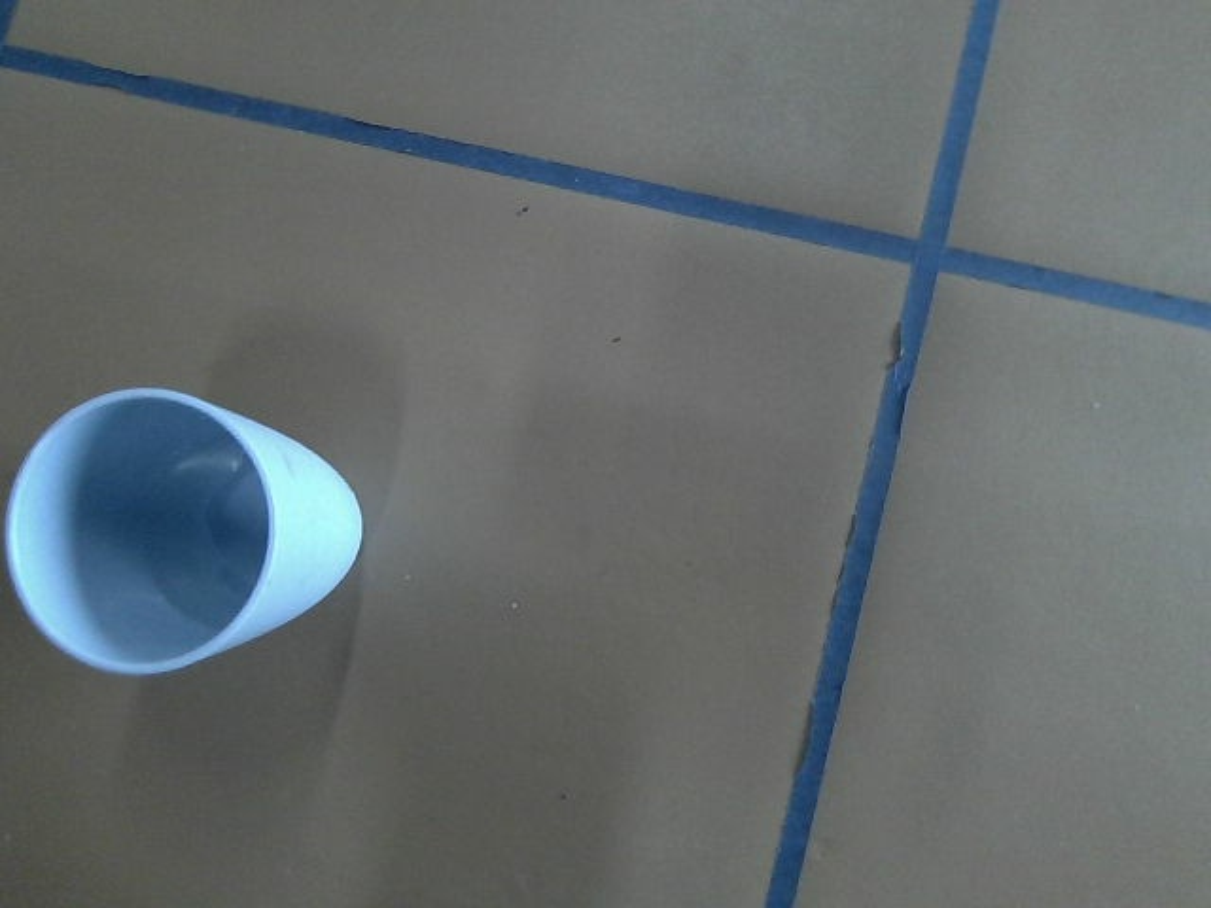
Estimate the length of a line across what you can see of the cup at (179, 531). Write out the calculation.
Actual size ≈ 7.9 cm
Opposite edges: (111, 394), (236, 644)
Apparent size = sqrt((236 - 111)^2 + (644 - 394)^2) = 280 px
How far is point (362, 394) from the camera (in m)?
0.346
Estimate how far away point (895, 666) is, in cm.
32.4
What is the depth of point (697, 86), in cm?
34.8
